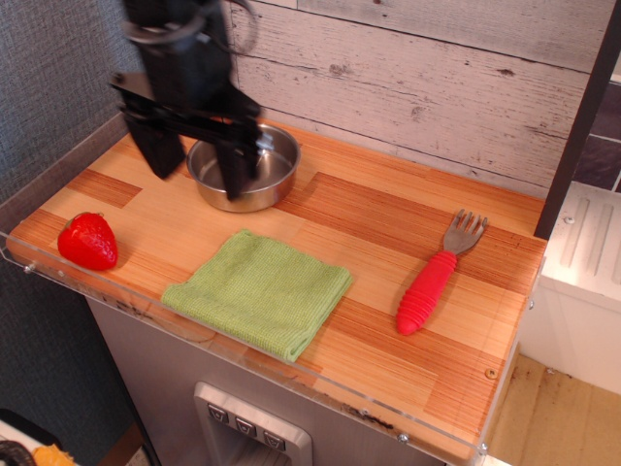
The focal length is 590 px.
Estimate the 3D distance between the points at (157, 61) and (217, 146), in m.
0.06
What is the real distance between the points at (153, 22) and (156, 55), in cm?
1.9
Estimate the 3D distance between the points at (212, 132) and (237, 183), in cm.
3.3
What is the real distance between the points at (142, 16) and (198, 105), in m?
0.06
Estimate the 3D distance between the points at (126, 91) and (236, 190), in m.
0.09
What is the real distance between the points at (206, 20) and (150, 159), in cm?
10.0
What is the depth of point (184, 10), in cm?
29.8
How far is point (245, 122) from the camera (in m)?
0.33
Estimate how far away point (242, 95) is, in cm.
33.3
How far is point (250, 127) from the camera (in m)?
0.33
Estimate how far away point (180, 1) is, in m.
0.29
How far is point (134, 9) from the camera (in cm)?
29.1
